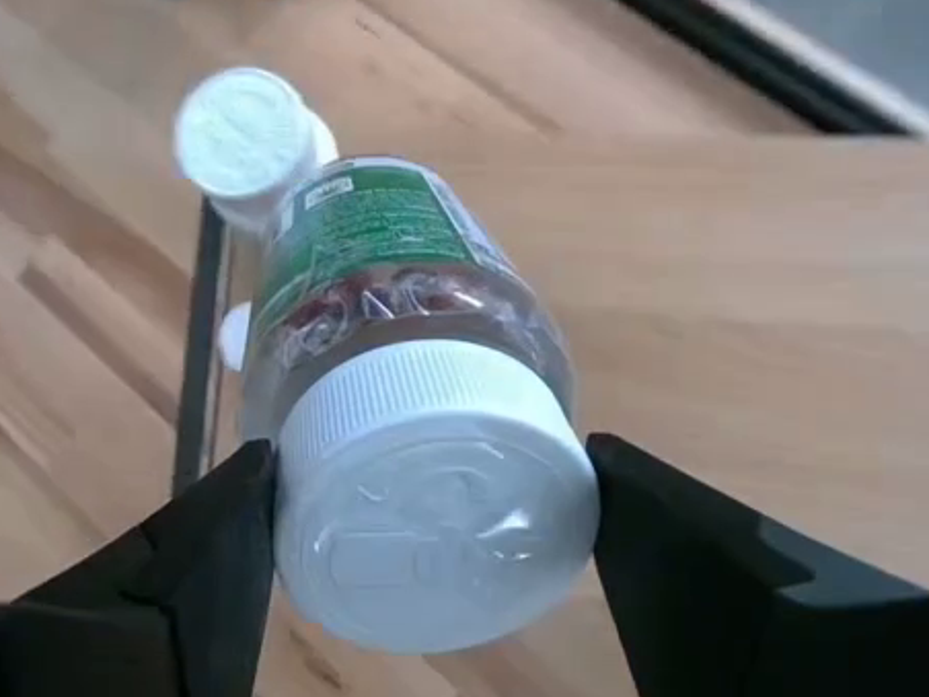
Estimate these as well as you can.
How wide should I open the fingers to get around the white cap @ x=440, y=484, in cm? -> Probably around 4.4 centimeters.
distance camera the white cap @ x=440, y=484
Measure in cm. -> The camera is 9.2 centimeters from the white cap @ x=440, y=484.
